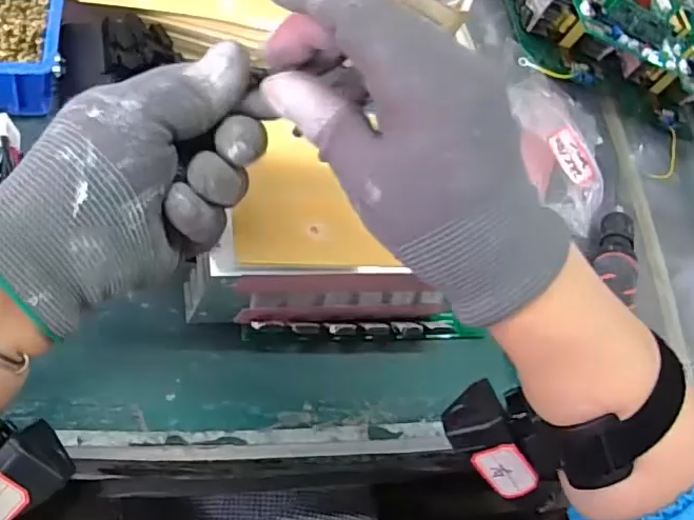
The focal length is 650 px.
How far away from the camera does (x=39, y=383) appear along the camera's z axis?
0.33 metres

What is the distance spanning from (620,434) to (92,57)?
39.0cm

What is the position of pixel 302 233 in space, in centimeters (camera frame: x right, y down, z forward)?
(-2.3, -1.3, 33.2)

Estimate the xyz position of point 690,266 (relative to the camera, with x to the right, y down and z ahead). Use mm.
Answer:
(375, -2, 627)

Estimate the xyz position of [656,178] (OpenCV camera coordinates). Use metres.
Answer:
(0.344, -0.092, 0.646)

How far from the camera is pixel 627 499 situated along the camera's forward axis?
0.26m

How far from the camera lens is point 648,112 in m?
0.68

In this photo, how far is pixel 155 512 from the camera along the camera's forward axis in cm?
50.5

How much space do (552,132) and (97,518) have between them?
0.52m

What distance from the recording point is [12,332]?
225mm

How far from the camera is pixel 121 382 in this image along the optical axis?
1.158 ft

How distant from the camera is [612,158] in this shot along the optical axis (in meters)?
0.60

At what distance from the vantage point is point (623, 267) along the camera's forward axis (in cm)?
49.6

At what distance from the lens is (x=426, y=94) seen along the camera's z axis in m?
0.21
